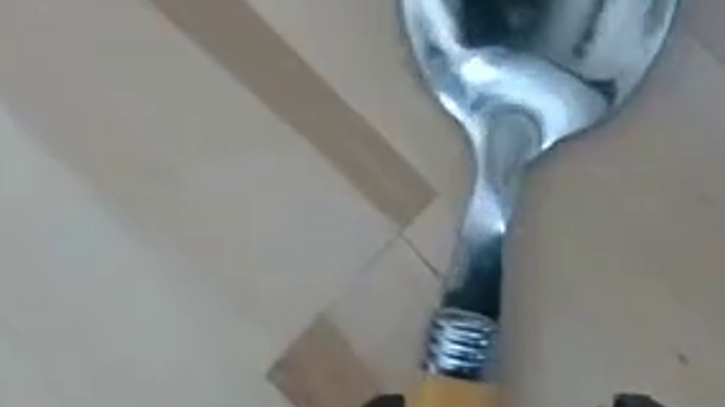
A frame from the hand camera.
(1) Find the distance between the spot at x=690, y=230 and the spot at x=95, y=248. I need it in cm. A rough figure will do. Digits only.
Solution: 9
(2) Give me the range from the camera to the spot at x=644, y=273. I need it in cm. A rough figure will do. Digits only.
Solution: 11
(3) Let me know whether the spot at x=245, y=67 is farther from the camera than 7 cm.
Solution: yes
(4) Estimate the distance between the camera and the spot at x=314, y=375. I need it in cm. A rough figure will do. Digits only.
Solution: 12
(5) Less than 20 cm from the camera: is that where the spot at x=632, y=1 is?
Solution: yes
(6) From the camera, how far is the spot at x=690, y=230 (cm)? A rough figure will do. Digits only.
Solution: 11
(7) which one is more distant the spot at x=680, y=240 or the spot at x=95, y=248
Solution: spot at x=95, y=248
